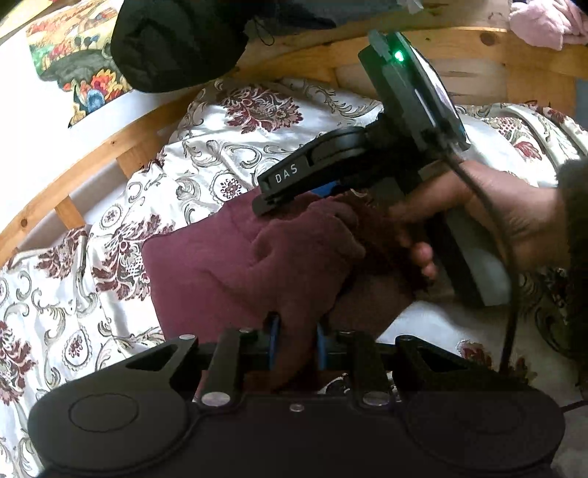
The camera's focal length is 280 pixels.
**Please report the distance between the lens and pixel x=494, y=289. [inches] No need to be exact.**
6 inches

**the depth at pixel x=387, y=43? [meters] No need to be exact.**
0.12 meters

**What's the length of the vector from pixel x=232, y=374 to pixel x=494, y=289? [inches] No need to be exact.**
6 inches

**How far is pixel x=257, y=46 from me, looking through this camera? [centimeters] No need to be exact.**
51 centimeters

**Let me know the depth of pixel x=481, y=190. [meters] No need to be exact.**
0.13 meters

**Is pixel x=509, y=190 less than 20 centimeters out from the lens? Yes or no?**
yes

